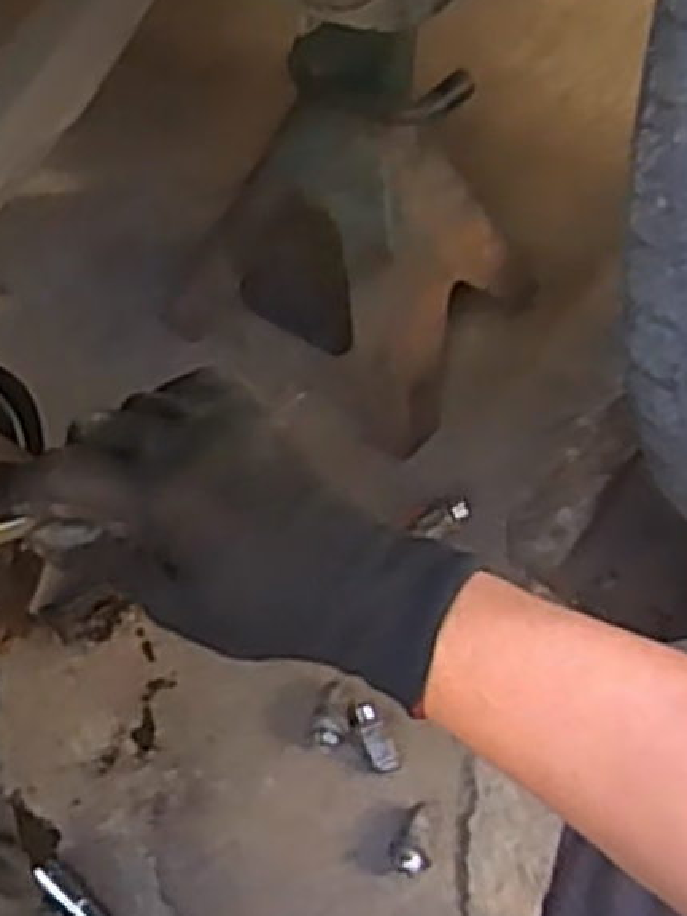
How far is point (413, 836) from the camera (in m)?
0.812
